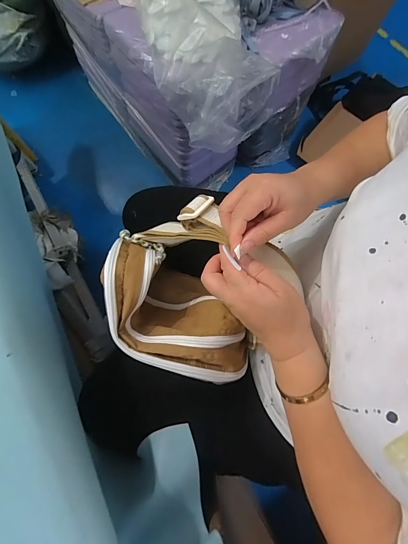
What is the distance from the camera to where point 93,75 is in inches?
40.20

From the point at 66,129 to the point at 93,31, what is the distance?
1.676ft

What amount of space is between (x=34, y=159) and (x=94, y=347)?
2.724ft

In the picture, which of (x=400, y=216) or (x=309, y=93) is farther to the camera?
(x=309, y=93)

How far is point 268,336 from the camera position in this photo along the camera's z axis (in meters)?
0.30

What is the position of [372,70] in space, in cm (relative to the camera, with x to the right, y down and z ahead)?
(84.4, -102.0, 124.8)

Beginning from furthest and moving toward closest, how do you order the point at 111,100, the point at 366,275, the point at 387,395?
the point at 111,100
the point at 366,275
the point at 387,395

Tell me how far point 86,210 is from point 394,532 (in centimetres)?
112.6

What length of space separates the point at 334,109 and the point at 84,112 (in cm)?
108.5

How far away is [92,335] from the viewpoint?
0.82 metres

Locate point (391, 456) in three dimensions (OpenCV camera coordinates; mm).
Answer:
(126, 116, 222)

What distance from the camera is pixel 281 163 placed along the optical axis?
1102 mm

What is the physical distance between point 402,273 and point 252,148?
3.027ft

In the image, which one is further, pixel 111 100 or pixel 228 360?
pixel 111 100

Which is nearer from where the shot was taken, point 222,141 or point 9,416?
point 9,416

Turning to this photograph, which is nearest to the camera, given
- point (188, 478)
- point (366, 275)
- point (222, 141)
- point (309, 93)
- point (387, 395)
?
point (387, 395)

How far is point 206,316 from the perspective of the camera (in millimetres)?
401

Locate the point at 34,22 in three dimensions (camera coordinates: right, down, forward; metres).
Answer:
(-0.674, -1.008, 0.982)

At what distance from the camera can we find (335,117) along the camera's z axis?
1.06 meters

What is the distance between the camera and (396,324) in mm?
222

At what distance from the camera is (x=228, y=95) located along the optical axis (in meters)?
0.54

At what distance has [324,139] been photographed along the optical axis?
1.11 metres

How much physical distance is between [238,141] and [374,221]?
53.5 cm
